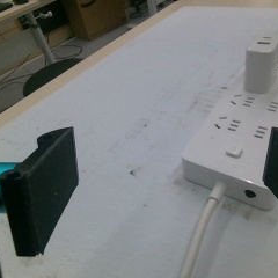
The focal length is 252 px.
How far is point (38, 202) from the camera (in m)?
0.072
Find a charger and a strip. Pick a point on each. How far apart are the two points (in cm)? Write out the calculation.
Charger: pixel (263, 63), depth ≈ 25.7 cm
Strip: pixel (256, 133), depth ≈ 23.7 cm
Difference across the image ≈ 7.5 cm
Depth difference = 25.7 − 23.7 = 2.0 cm
Distance = √(difference across the image² + depth difference²) = √(7.5² + 2.0²) = 7.8 cm
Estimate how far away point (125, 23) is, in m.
2.691
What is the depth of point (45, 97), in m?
0.427
